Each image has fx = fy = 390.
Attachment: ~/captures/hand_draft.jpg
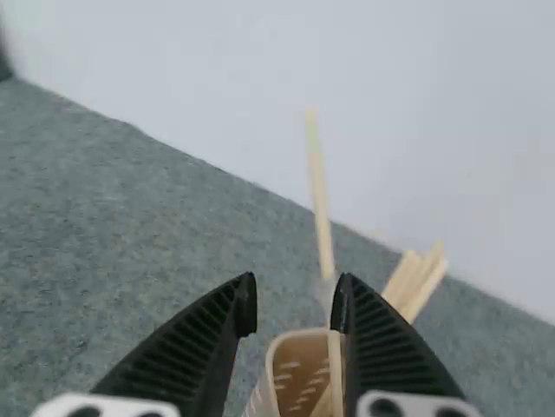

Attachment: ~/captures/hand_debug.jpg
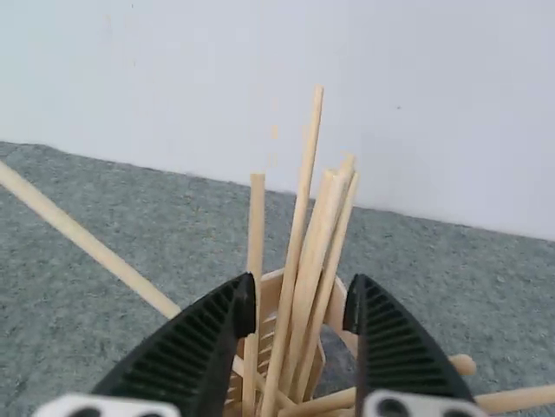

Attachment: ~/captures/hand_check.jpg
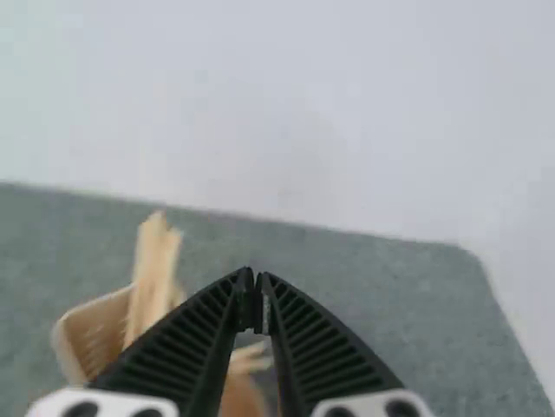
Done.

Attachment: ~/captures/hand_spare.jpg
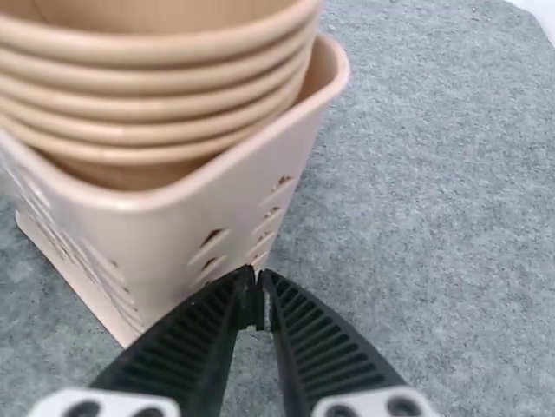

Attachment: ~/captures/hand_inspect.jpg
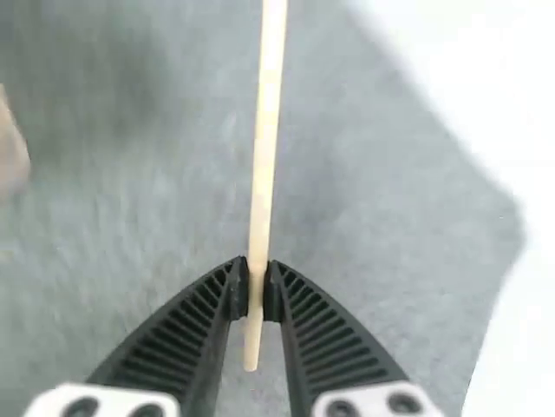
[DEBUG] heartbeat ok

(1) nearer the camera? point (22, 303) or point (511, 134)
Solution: point (22, 303)
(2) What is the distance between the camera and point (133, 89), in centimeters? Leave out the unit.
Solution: 30.8
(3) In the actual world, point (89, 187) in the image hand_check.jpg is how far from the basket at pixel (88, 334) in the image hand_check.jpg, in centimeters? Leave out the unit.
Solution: 30.1
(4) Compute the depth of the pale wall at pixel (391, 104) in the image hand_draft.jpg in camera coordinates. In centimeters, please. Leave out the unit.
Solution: 38.5
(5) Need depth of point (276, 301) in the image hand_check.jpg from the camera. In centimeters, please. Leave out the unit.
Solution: 11.4
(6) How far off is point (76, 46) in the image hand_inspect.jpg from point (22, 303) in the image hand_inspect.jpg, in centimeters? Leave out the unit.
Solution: 18.7
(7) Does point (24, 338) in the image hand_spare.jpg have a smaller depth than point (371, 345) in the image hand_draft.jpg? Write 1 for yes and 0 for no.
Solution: 0
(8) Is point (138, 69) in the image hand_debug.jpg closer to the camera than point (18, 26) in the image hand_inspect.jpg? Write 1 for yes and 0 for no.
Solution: 0
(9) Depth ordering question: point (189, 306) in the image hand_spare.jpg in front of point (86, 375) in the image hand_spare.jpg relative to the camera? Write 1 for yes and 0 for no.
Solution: 1
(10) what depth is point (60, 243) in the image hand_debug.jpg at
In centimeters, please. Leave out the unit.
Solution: 37.5
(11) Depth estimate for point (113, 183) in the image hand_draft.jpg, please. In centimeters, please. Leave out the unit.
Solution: 44.2
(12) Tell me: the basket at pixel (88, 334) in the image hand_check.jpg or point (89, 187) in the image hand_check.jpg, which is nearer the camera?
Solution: basket at pixel (88, 334) in the image hand_check.jpg
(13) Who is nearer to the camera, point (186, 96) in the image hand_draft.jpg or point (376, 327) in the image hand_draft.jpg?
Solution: point (376, 327) in the image hand_draft.jpg
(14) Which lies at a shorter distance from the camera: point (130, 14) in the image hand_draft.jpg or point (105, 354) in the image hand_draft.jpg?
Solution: point (105, 354) in the image hand_draft.jpg
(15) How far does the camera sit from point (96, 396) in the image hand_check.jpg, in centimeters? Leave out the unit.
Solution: 7.3
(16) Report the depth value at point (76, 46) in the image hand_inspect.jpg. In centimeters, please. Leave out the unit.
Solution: 28.8
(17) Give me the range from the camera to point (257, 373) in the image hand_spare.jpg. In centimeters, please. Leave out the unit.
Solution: 20.5
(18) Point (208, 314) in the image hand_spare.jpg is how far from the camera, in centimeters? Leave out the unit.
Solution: 10.6
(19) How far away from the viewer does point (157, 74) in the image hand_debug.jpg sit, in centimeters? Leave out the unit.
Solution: 39.4
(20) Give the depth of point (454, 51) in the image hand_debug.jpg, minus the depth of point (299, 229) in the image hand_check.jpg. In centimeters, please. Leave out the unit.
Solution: -25.0
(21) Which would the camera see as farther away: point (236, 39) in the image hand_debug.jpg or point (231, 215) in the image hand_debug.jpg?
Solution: point (231, 215) in the image hand_debug.jpg
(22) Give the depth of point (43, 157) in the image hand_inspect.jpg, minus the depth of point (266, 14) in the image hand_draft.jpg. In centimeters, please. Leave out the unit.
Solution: -9.5
